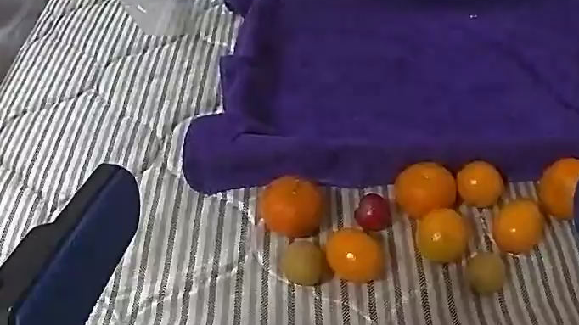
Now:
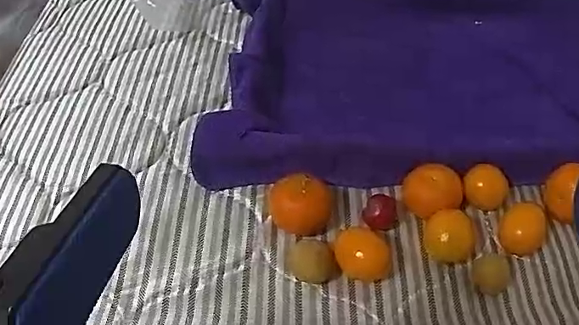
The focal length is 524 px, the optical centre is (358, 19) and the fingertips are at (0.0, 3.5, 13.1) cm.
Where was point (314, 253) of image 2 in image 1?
[306, 255]
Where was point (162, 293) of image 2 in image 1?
[157, 297]
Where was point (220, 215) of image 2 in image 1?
[213, 219]
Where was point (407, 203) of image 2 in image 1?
[400, 202]
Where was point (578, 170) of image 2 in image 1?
[576, 166]
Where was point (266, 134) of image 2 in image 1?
[258, 136]
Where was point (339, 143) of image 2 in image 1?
[333, 144]
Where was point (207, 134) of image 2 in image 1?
[199, 138]
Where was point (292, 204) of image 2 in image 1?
[283, 206]
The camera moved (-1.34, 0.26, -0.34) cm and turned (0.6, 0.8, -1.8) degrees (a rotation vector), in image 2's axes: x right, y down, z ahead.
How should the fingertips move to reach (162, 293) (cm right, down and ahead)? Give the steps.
Same point in image 1: (157, 297)
Lens distortion: too large to triangulate
Depth by eye ≈ 26.5 cm
Right of the camera ≈ -11.7 cm
Down from the camera ≈ 16.3 cm
From the fingertips = (right, down, depth) - fingertips = (-11.7, 16.3, 26.5) - (0.0, 3.5, 13.1) = (-11.7, 12.8, 13.4) cm
Would closing now pinch that exact spot? no
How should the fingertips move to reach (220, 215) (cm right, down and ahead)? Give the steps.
Same point in image 1: (213, 219)
Lens distortion: too large to triangulate
Depth by eye ≈ 31.6 cm
Right of the camera ≈ -9.0 cm
Down from the camera ≈ 12.8 cm
From the fingertips = (right, down, depth) - fingertips = (-9.0, 12.8, 31.6) - (0.0, 3.5, 13.1) = (-9.0, 9.3, 18.5) cm
Would closing now pinch that exact spot? no
